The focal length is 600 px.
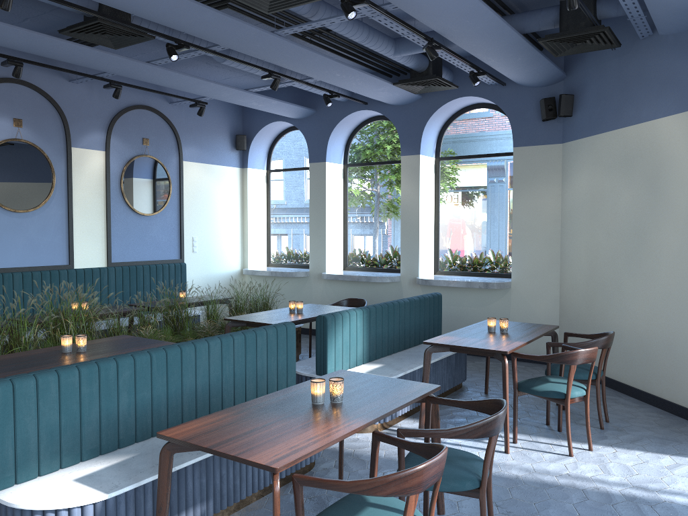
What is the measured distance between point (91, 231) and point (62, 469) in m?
5.32

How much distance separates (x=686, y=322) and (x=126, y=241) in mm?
6720

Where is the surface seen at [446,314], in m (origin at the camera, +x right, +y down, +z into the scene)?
(1.38, 0.76, 8.04)

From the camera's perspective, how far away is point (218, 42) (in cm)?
556

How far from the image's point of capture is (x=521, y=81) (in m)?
7.03

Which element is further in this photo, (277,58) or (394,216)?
(394,216)

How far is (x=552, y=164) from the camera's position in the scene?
23.6 ft

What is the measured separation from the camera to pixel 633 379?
19.3 feet

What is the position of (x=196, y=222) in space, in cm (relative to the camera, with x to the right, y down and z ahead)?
(-228, -56, 921)

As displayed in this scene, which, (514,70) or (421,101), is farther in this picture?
(421,101)

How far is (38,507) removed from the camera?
2.58m

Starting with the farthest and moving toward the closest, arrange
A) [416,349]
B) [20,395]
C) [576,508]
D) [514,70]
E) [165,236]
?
[165,236]
[514,70]
[416,349]
[576,508]
[20,395]

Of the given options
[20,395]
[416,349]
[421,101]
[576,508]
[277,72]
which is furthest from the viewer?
[421,101]

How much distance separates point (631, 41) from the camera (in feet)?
19.3

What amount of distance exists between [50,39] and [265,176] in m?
4.93

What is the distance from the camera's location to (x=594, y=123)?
6.49 m

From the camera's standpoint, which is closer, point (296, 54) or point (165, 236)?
point (296, 54)

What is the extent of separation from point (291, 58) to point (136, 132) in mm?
3225

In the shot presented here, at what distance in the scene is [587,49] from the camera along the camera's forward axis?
225 inches

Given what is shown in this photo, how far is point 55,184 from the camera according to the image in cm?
732

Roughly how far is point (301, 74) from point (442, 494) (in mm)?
5809

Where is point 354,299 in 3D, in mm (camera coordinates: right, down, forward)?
(131, 527, 7476)

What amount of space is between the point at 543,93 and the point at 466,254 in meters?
2.38
